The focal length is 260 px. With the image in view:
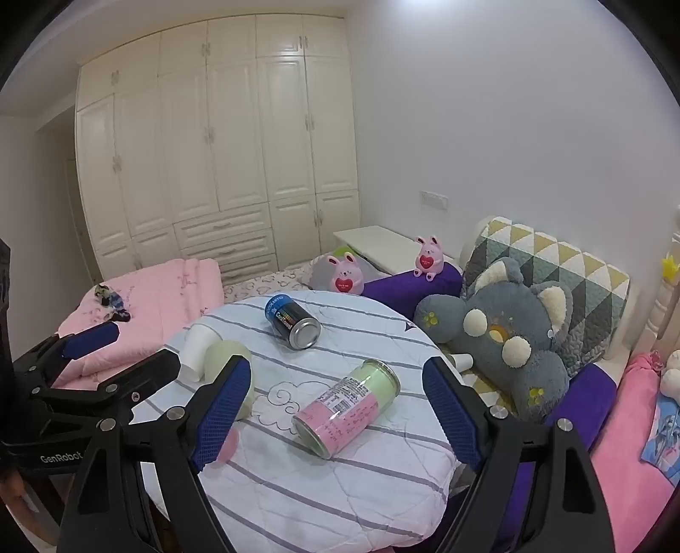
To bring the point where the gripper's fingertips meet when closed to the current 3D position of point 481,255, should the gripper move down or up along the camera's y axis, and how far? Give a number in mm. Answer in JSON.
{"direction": "up", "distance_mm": 180}

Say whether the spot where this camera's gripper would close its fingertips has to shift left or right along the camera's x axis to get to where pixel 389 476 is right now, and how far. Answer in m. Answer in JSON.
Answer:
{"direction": "right", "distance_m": 0.060}

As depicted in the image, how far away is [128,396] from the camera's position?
87 millimetres

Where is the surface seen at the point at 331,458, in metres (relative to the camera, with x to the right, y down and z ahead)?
(-0.005, 0.200, 0.270)

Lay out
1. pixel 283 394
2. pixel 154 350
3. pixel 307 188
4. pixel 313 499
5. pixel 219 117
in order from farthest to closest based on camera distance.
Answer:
1. pixel 307 188
2. pixel 219 117
3. pixel 154 350
4. pixel 283 394
5. pixel 313 499

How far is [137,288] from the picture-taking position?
1.111 m

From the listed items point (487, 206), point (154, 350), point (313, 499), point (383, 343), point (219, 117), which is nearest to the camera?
point (313, 499)

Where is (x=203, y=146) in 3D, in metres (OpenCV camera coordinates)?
(-0.984, -1.080, 1.562)

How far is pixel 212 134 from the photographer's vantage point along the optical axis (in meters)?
1.544

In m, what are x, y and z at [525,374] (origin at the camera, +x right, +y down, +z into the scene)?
(0.534, 0.232, 0.570)

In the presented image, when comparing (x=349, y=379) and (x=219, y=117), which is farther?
(x=219, y=117)

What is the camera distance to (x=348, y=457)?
0.885ft

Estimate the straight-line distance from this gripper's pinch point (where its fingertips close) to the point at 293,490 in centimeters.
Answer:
21.9

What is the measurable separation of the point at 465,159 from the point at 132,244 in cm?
235.2

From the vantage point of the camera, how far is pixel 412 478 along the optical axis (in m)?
0.234

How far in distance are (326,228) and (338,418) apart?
6.920ft

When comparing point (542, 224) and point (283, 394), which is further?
point (542, 224)

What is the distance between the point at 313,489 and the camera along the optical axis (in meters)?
0.232

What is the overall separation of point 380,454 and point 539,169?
1113 millimetres

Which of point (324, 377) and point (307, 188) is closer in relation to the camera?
point (324, 377)

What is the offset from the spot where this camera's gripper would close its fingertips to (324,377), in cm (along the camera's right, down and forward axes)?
(-1.8, 9.8, 26.8)

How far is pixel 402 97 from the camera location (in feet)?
4.237

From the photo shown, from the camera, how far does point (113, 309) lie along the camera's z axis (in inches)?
35.19

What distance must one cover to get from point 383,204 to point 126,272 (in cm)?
218.1

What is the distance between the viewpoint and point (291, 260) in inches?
88.54

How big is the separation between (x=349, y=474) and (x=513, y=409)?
63.9 cm

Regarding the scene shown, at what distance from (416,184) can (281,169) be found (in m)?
1.057
